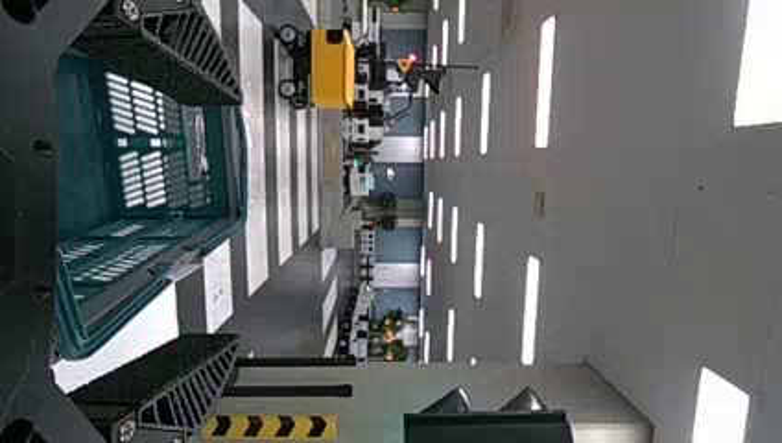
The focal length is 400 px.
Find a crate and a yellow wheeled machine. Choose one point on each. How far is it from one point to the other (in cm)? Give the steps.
Crate: pixel (154, 161), depth ≈ 46.3 cm
Yellow wheeled machine: pixel (321, 50), depth ≈ 388.9 cm
Gap across the image ≈ 163.1 cm
Depth gap = 388.9 - 46.3 = 342.6 cm
Straight-line distance = sqrt(gap across the image^2 + depth gap^2) = sqrt(163.1^2 + 342.6^2) = 379.4 cm
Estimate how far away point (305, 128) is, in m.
5.233
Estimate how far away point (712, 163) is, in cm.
196.6
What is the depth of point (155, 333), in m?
1.868
